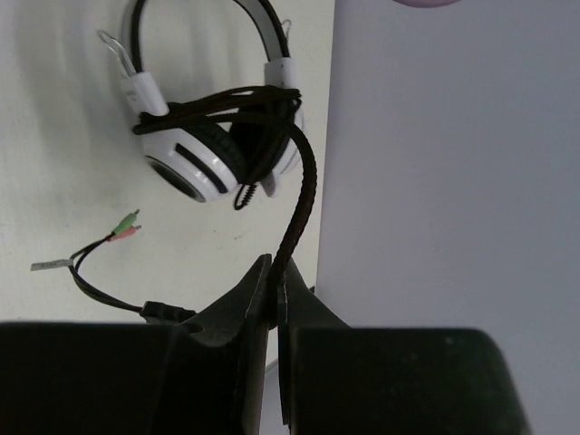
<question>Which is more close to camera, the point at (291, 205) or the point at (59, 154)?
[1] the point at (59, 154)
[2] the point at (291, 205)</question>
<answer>[1]</answer>
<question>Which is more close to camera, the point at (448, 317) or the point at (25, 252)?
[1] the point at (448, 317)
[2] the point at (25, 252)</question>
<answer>[2]</answer>
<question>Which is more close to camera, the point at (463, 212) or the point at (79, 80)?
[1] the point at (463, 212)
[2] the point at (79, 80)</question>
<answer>[2]</answer>
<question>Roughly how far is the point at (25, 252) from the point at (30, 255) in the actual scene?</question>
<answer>0.4 centimetres.</answer>
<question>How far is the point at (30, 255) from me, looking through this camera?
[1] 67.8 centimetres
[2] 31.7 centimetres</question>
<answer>[2]</answer>
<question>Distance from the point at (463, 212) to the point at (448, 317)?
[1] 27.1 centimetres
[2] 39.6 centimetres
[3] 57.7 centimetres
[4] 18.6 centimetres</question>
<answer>[4]</answer>
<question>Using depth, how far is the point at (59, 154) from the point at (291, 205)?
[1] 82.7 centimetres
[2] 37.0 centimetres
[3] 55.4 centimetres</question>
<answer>[2]</answer>
